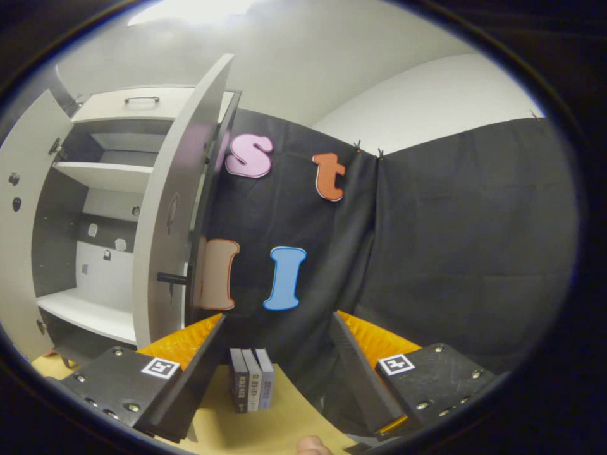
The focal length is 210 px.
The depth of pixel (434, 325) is 0.536 meters.
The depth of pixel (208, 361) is 0.085 meters.
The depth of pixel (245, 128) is 0.789 meters.
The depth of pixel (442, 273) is 0.584 meters.
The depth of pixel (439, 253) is 0.620 meters.
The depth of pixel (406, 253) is 0.747 meters.
